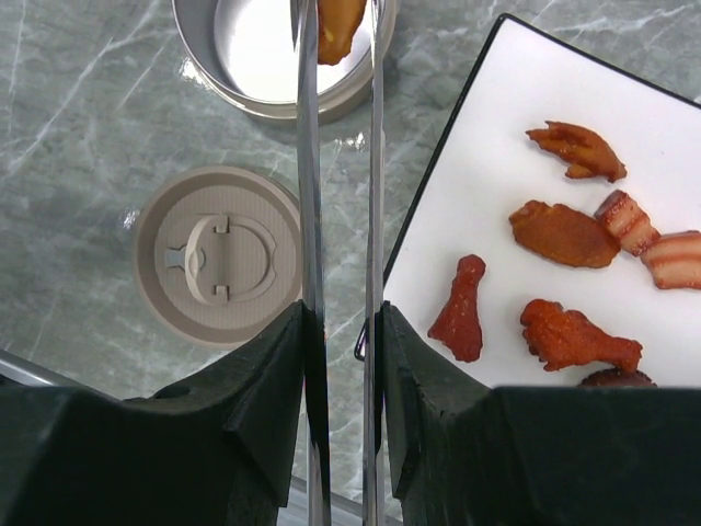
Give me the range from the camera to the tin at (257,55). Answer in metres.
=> 0.260
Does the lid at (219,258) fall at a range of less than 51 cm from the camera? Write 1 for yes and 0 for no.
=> 1
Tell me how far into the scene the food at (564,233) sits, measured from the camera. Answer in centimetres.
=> 25.0
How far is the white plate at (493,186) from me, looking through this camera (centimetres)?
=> 25.7
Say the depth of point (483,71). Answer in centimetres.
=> 24.1
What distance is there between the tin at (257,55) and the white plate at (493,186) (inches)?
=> 6.4
